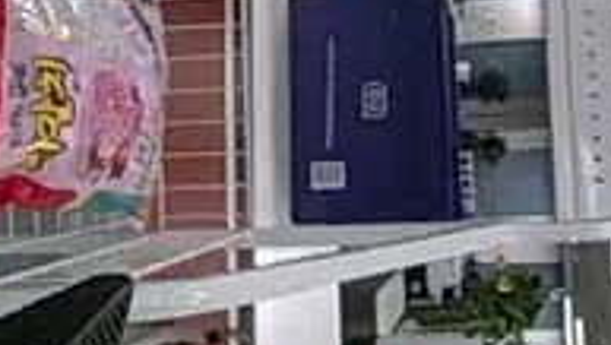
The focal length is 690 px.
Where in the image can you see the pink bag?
(58, 90)

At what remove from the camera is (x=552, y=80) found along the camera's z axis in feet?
1.65

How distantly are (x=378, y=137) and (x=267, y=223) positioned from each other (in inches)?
10.64

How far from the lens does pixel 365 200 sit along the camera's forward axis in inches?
53.64

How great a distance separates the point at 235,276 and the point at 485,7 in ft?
31.52

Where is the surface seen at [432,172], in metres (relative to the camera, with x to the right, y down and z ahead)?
(0.246, 0.000, 1.313)

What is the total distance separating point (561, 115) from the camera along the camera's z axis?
1.648 feet

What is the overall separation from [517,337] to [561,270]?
1.52 meters

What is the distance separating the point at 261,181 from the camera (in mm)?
1301

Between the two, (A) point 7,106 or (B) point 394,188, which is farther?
(B) point 394,188

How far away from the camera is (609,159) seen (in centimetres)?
49.7

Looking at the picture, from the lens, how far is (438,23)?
1319mm

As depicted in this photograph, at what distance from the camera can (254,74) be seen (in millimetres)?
1279

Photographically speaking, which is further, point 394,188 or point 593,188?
point 394,188

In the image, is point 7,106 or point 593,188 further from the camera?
point 593,188

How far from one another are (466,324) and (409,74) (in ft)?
26.62

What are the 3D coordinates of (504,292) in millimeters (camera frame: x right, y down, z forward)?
(2660, 1599, 9045)

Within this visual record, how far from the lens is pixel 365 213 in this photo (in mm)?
1361
